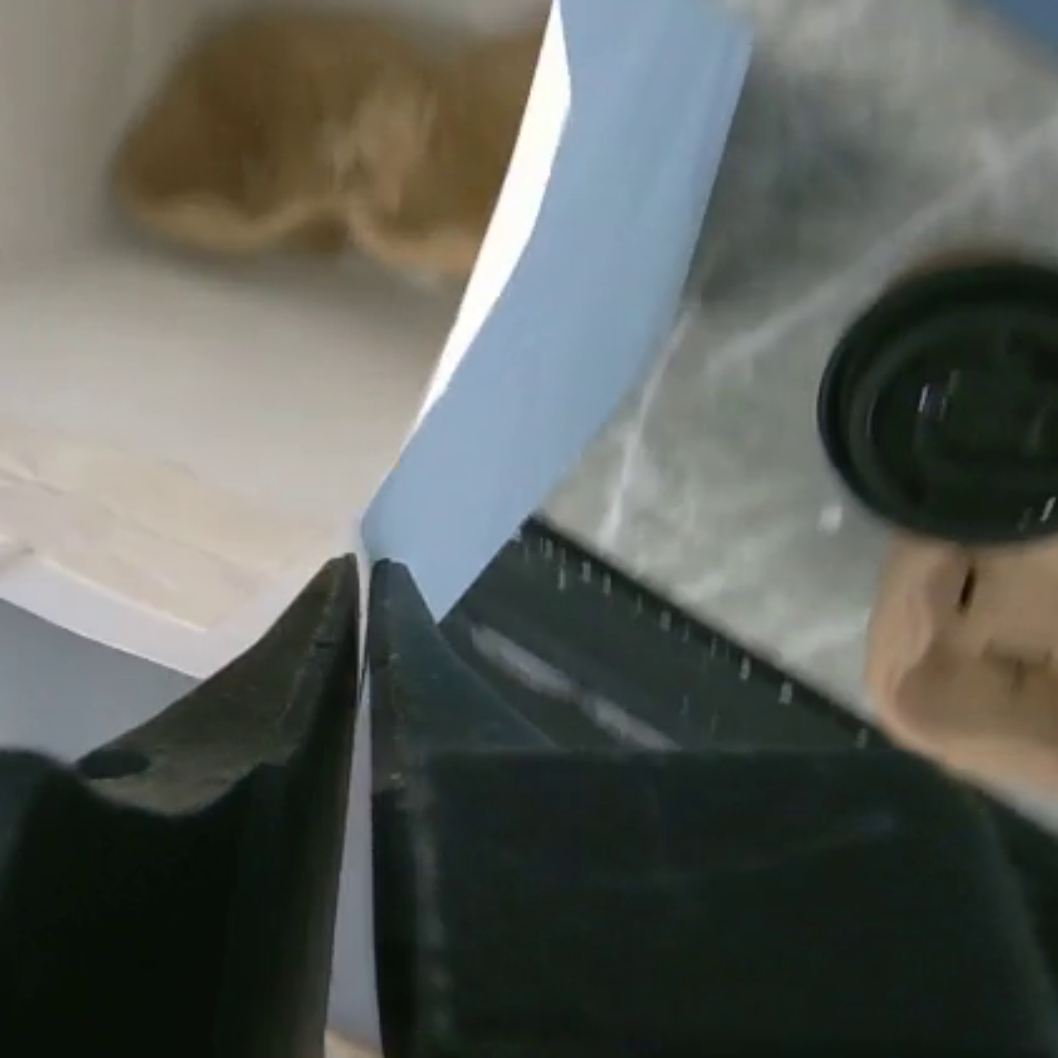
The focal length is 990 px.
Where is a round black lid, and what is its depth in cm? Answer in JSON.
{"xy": [996, 398], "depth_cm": 26.7}
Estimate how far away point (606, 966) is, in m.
0.029
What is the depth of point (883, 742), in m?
0.436
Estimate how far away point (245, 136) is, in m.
0.394
